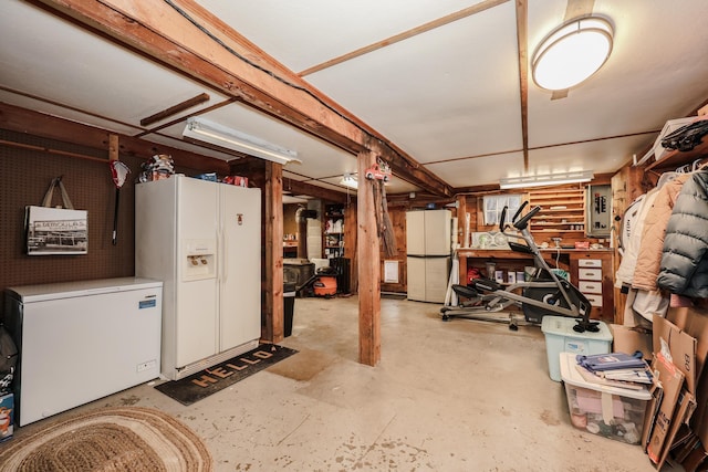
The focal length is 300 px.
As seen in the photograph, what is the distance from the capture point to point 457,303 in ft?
17.9

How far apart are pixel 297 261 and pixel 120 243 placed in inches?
143

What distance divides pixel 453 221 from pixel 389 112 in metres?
4.15

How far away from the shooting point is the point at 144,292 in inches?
105

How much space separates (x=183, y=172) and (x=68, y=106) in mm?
1256

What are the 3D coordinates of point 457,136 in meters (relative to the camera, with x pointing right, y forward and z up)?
(1.04, 3.05, 1.00)

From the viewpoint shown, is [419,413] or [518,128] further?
[518,128]

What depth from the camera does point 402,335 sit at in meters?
3.96

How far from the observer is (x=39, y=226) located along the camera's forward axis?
250 cm

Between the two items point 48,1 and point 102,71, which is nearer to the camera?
point 48,1

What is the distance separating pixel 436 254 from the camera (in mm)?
5930

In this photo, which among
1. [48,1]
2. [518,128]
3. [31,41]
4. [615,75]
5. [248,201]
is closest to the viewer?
[48,1]

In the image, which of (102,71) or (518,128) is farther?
(518,128)

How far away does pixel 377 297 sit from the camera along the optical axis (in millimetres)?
3102

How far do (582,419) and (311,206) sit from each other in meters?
6.15

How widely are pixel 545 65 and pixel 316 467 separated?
2.49m

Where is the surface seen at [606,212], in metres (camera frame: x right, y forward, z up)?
(4.20, 5.04, 0.39)

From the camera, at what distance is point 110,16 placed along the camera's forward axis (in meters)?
1.13

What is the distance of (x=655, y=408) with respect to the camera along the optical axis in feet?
5.84

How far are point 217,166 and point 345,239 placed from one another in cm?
372

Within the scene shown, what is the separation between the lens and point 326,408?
227cm

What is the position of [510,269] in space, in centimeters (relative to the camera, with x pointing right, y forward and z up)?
(295, 572, -63)

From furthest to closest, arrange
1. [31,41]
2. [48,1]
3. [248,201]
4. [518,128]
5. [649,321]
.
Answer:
[248,201] > [518,128] > [649,321] > [31,41] > [48,1]
